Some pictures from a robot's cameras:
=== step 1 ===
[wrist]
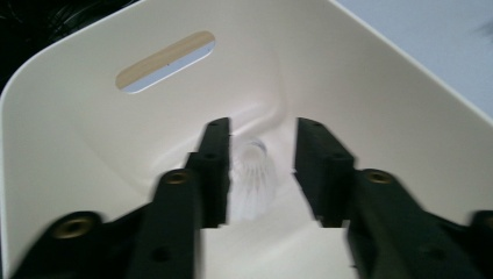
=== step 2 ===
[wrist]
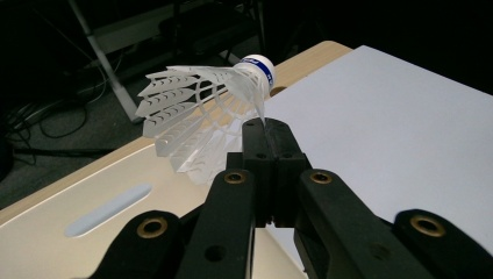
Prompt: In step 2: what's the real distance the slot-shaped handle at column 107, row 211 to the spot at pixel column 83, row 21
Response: 1370 mm

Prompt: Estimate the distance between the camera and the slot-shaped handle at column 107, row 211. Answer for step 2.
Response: 258 mm

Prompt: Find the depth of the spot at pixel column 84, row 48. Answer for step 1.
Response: 156 mm

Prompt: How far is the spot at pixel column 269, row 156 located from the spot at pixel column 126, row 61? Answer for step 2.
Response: 2044 mm

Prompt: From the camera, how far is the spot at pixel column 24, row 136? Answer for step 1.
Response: 133 mm

